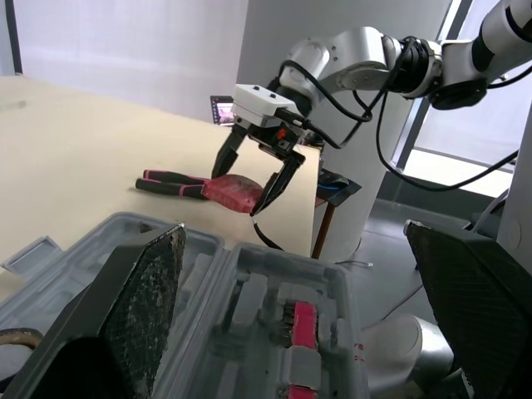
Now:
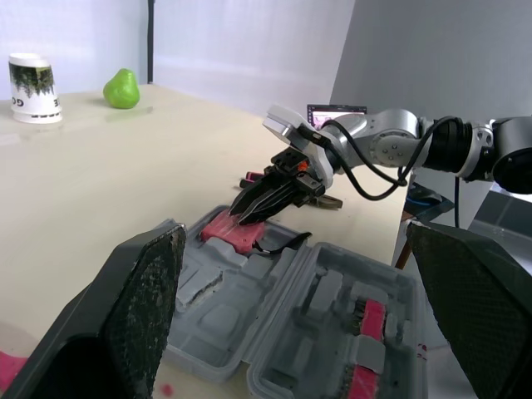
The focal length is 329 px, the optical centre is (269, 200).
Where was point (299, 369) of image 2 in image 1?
out of view
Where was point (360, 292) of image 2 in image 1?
[287, 294]
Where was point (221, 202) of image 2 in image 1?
[116, 209]
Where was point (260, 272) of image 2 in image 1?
hidden
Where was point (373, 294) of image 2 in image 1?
[302, 294]
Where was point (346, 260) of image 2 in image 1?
[267, 259]
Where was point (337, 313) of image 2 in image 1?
[265, 323]
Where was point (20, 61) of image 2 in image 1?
out of view
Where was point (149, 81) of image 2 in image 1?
[16, 72]
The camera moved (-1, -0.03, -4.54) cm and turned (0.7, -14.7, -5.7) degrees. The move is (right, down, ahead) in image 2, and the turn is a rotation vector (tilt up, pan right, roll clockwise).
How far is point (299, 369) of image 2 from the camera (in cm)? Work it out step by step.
Same point in image 1: out of view, so can't triangulate
Estimated depth ≈ 23.2 cm
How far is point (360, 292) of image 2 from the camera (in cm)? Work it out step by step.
Same point in image 1: (287, 294)
Lens distortion: small
With the camera's turn undone = (287, 294) rotated by (-0.7, 14.7, 5.7) degrees = (365, 308)
Disparity in y = 308 − 292 = 16 px
Pixels from centre = 308 − 200 = 108 px
Depth = (focal length × move down − pixels from centre × move ahead) ÷ disparity = (329 × (-0.03) − 108 × (-4.54)) ÷ 16 = (-9.87 − (-490.32)) ÷ 16 = 480.45 ÷ 16 = 30.0 cm
